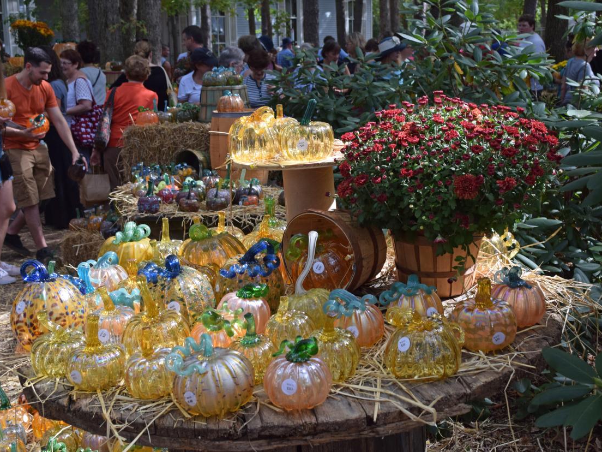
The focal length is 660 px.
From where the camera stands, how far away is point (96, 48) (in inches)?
305

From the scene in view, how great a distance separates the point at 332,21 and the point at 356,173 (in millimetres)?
28771

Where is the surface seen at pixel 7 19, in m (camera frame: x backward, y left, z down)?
(-19.51, 8.70, -6.10)

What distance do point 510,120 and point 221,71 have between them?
14.5 ft

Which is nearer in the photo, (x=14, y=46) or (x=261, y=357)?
(x=261, y=357)

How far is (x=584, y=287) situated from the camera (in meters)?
2.95

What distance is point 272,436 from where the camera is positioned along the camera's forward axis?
1.86m

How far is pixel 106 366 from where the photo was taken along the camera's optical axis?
2.06m

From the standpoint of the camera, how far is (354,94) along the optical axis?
15.8 feet

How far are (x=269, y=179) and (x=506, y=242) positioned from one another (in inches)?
148

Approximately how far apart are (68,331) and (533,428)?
2545mm

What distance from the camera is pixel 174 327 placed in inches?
86.5

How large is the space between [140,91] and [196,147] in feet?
3.32

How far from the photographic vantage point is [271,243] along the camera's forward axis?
264 cm

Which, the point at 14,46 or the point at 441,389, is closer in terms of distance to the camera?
the point at 441,389

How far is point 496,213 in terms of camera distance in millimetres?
2354

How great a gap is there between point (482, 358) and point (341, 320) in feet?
1.57

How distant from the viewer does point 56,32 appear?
24853mm

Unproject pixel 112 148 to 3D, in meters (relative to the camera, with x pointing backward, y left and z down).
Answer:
(-7.20, 2.07, -0.85)

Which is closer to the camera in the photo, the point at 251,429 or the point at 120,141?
the point at 251,429

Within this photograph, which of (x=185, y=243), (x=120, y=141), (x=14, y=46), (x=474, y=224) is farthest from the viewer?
(x=14, y=46)

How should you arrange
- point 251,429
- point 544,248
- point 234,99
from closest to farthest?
point 251,429, point 544,248, point 234,99

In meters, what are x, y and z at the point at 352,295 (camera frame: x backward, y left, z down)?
(-2.25, -0.18, 0.24)
